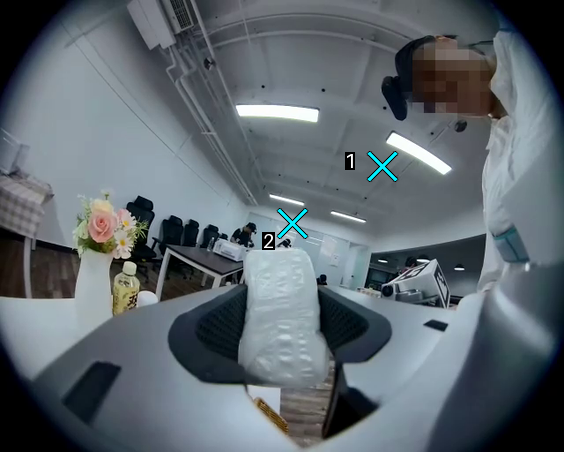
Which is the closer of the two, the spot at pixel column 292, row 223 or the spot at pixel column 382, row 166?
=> spot at pixel column 382, row 166
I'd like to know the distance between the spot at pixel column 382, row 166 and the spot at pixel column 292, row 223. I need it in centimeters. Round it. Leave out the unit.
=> 356
